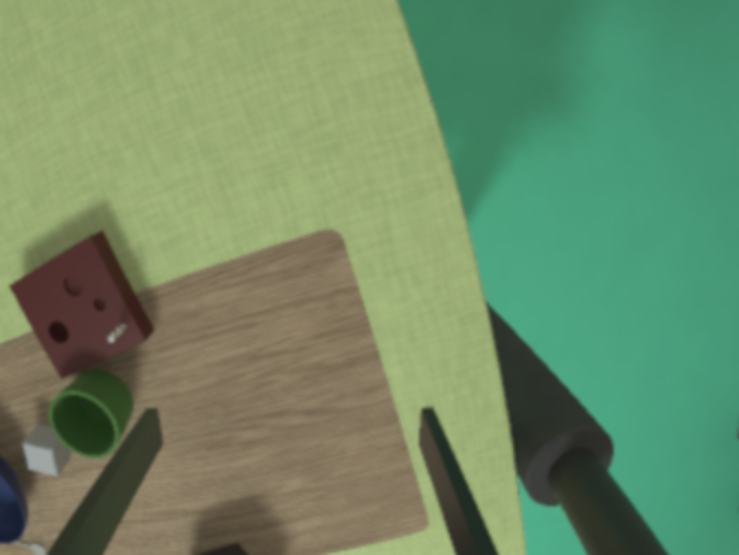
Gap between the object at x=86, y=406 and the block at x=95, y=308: 5mm
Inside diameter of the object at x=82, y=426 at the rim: 54mm
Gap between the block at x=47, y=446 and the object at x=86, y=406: 28mm
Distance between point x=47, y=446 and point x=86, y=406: 51mm
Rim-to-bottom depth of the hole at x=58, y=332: 13mm
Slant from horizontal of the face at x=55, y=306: 0 deg
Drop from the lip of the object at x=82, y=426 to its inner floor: 40mm
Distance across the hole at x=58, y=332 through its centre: 18mm
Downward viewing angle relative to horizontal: 74 deg
